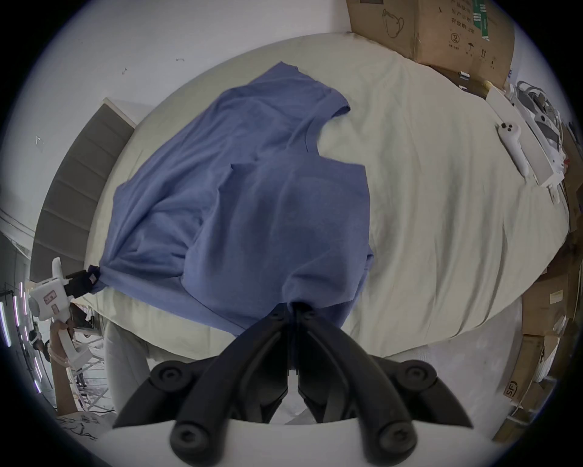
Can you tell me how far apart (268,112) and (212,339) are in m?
0.334

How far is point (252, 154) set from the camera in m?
0.219

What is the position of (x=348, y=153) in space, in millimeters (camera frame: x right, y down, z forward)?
(67, -94, 182)

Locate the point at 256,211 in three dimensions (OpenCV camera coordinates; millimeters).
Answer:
(-39, -25, 191)

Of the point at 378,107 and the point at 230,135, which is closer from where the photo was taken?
the point at 378,107

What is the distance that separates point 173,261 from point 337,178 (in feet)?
0.809

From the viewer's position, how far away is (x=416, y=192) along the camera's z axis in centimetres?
14.8

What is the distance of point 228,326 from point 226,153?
0.234 m

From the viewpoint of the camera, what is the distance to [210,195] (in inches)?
8.59

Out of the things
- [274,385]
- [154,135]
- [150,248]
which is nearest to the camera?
[274,385]

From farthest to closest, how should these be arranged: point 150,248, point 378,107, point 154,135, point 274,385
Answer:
1. point 154,135
2. point 150,248
3. point 378,107
4. point 274,385

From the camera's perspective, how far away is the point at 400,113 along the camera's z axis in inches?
7.23

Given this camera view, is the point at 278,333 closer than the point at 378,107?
Yes

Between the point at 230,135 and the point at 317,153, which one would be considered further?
the point at 230,135

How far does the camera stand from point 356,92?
0.216 metres

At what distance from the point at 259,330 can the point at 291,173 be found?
162 millimetres

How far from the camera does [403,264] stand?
133 mm

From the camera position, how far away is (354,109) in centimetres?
20.4

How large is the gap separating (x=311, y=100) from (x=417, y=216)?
0.235 meters

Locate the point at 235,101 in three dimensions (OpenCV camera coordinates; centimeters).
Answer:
(-11.4, -27.1, 27.4)

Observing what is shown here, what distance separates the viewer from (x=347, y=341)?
0.065 meters

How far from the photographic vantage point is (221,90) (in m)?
0.355

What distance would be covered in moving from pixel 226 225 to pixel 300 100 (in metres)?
0.237
